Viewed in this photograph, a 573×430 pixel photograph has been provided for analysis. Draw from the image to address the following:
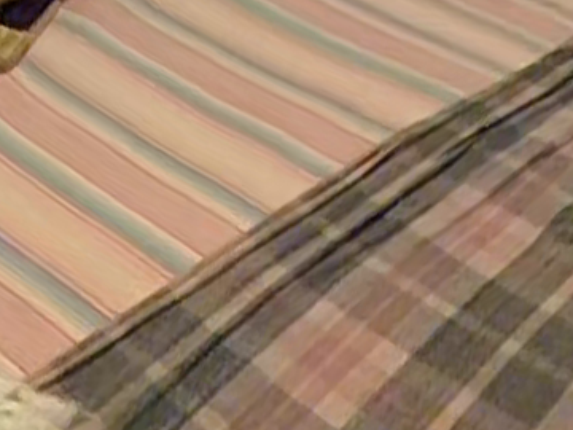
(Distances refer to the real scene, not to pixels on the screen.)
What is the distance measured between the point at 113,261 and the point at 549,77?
1.547ft

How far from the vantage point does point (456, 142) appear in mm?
845

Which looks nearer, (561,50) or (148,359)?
(148,359)

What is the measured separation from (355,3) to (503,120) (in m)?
0.214

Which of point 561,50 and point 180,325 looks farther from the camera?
point 561,50

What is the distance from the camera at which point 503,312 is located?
0.724 meters

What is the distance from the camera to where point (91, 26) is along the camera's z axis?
940 mm

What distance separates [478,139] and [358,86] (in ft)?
0.374

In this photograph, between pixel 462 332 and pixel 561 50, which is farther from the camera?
pixel 561 50

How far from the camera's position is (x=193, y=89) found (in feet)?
2.849

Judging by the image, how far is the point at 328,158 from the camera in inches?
32.66

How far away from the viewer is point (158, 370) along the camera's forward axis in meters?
0.646

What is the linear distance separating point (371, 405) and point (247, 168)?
0.235 metres

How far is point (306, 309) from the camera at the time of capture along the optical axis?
0.689 meters

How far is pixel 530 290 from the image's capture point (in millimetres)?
745

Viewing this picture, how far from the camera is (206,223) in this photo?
0.739 metres

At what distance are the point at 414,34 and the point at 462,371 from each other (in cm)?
39.7

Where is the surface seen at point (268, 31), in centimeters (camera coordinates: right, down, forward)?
(-1.7, -17.3, 94.8)

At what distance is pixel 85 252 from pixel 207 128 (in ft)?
0.553

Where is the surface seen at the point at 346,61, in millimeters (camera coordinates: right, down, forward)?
(54, -140, 922)

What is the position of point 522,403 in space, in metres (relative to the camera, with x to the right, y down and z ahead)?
(0.150, 0.120, 0.662)

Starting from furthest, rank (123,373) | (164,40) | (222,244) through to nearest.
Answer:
(164,40) > (222,244) > (123,373)

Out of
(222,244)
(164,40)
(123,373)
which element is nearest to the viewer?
(123,373)
